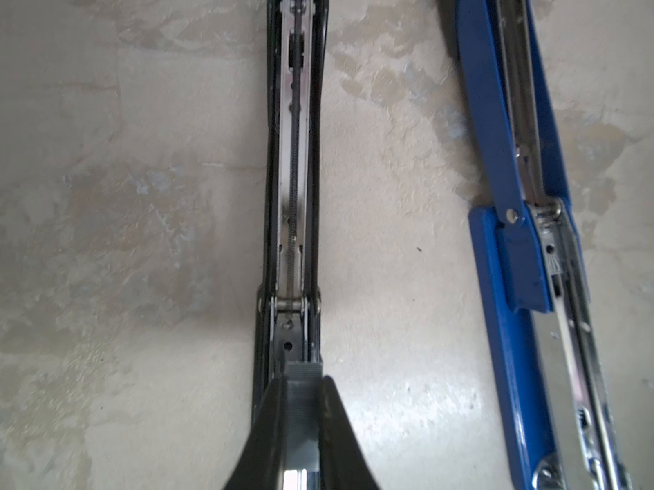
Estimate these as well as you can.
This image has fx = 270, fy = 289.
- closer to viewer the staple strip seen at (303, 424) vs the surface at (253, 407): The staple strip seen at (303, 424)
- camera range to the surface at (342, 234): 0.146 m
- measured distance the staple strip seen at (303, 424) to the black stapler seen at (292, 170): 0.100 m
